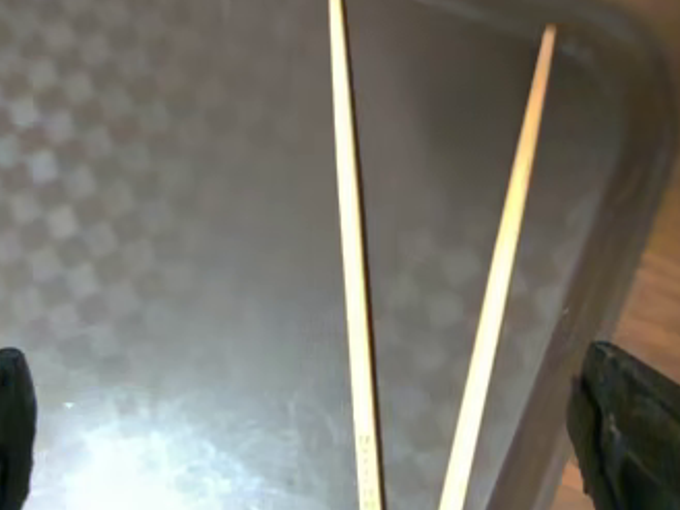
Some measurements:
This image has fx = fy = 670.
Operator: Which way should the gripper drift, left or right, to steer clear of the thin wooden chopstick at 519,176?
Robot: Left.
Operator: To spot the thin wooden chopstick at 519,176 near the end of an edge-to-edge sweep of the photo, should the sweep begin at the right or left edge?
Robot: Left.
